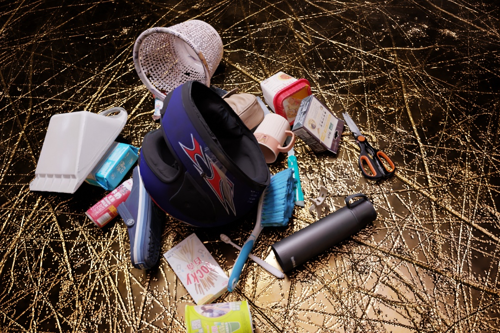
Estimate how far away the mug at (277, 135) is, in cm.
109.5
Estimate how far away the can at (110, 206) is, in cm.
103.7
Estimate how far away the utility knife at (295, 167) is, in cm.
108.4
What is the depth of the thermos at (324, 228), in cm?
94.8
